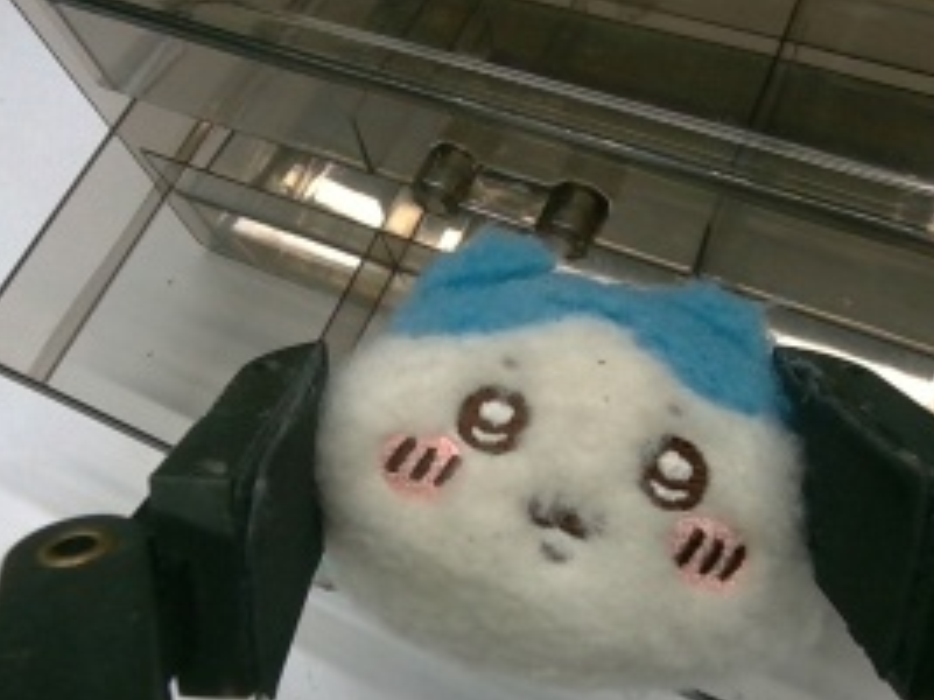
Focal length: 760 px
Jaw opening for the small white plush toy (inches)?
1.9
Compute the depth of the small white plush toy in camera coordinates. Measure in inches.
2.7
